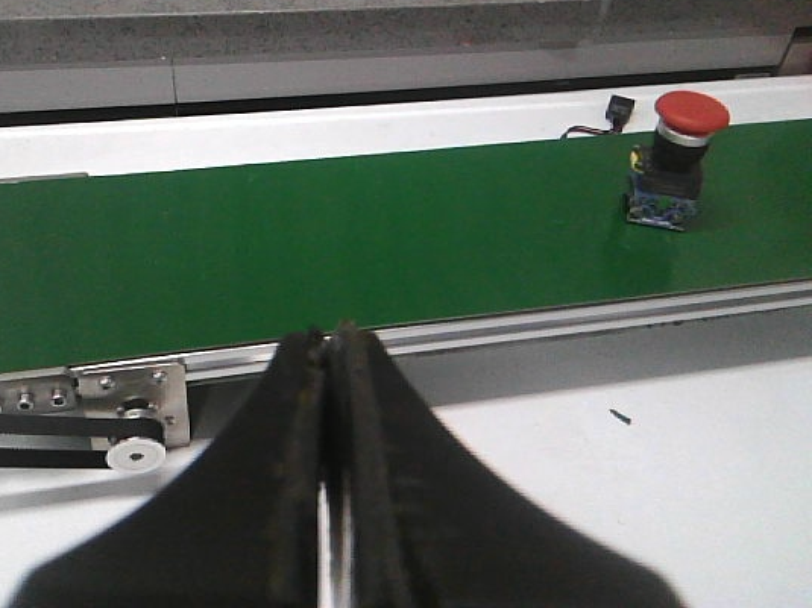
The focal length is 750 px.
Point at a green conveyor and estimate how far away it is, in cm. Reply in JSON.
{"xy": [72, 270], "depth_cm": 40.3}
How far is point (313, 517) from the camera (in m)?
0.065
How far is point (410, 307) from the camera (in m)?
0.391
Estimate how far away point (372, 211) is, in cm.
45.2
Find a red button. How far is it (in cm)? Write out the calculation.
Location: (692, 114)
Endpoints: (659, 113), (729, 113)
Size in pixels = 729 - 659 = 70 px
Physical size ~ 3.9 cm
Distance from the camera = focal length * physical size / size in pixels = 750 * 3.9 / 70 = 41.8 cm
